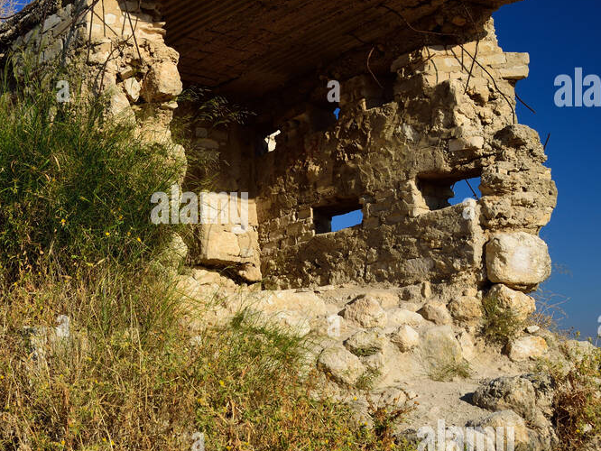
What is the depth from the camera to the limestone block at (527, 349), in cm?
537.1
